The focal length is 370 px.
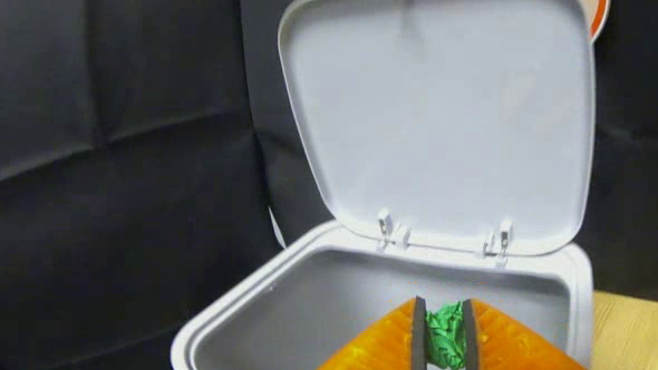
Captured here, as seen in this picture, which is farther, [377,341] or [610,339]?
[610,339]

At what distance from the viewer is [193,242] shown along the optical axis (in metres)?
0.594

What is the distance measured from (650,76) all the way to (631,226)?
0.149 metres

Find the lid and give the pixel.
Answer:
(439,99)

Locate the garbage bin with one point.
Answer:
[250, 322]

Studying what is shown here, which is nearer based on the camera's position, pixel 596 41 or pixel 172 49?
pixel 596 41

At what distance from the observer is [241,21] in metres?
0.367

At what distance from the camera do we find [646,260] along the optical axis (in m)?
0.226

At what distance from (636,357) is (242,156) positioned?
58.3cm

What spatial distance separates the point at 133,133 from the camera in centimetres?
53.4

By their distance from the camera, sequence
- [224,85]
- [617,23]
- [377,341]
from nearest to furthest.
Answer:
[377,341] → [617,23] → [224,85]

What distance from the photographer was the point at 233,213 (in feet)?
1.708

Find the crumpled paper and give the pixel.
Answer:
(446, 333)

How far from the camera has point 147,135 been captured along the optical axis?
534 millimetres

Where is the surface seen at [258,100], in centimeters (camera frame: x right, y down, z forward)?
(-8.3, -10.2, 39.0)

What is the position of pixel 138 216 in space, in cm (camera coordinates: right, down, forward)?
(-34.4, 7.3, 57.7)

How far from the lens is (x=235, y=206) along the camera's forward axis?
51.4cm

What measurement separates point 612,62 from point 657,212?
0.497 feet

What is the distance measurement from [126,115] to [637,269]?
2.364 feet

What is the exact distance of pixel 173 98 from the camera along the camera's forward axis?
48.4 centimetres
